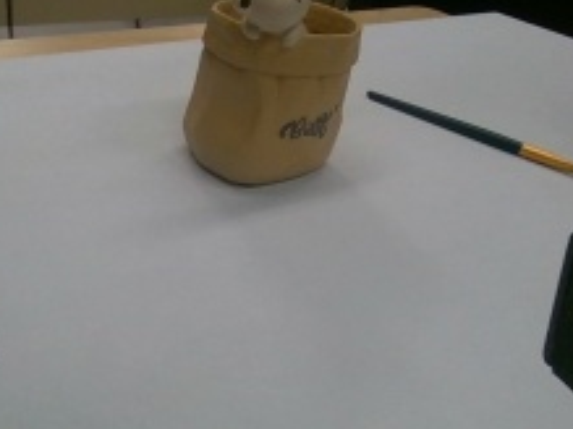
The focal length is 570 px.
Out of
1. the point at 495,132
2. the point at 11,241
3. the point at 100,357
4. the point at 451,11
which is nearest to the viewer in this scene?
the point at 100,357

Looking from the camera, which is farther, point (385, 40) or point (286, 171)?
point (385, 40)

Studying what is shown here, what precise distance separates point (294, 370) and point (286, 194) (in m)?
0.116

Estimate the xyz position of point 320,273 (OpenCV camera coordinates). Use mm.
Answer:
(14, 25, 247)

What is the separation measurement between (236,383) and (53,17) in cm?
158.9

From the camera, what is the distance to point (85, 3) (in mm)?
1559

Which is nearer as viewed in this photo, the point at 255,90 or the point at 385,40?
the point at 255,90

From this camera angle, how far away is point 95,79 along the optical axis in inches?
14.85

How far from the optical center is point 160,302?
0.213m

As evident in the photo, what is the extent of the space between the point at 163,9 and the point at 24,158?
62.29 inches

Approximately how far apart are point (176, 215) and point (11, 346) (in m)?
0.101

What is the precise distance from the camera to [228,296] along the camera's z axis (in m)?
0.224

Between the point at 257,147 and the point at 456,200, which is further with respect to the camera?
the point at 456,200

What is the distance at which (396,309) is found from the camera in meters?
0.237

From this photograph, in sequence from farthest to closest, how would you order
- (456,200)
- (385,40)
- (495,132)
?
(385,40), (495,132), (456,200)

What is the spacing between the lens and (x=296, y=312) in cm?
22.4

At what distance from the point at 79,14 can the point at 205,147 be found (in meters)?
1.483

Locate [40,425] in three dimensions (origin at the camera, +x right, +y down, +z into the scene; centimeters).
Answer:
(-7.4, 6.4, 16.0)

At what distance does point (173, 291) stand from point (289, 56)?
0.118m

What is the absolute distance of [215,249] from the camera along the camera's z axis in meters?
0.246

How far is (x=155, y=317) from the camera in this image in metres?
0.206

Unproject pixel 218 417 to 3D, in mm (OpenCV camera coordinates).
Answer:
(-22, 64, 176)

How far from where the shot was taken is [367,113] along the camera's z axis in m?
0.405
